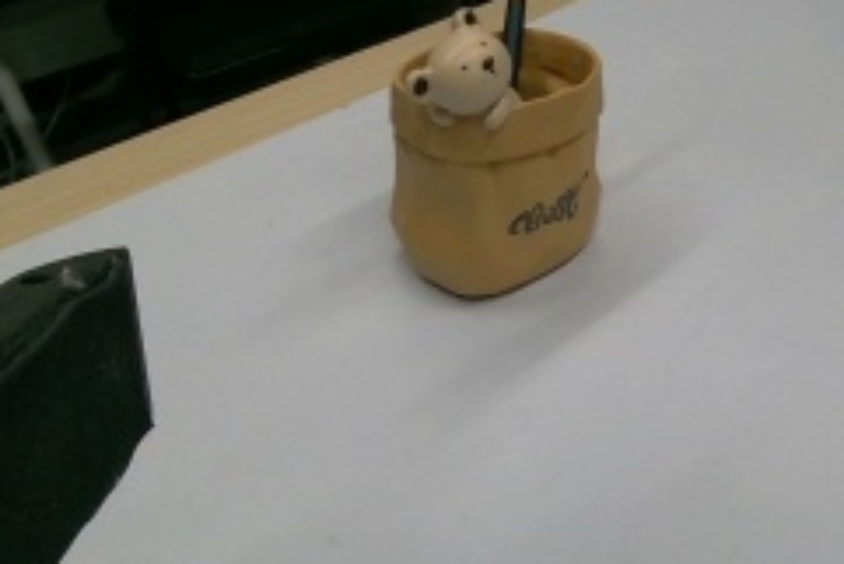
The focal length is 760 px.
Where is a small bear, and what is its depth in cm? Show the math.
Location: (457, 85)
Endpoints: (435, 48), (504, 117)
Size in pixels = √((504 − 435)² + (117 − 48)²) = 98 px
Real size ≈ 3.1 cm
Distance from the camera = focal length × real size ÷ size in pixels = 760 × 3.1 ÷ 98 = 24.0 cm
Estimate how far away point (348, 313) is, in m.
0.296
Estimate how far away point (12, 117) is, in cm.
144.8
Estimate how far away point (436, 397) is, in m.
0.258
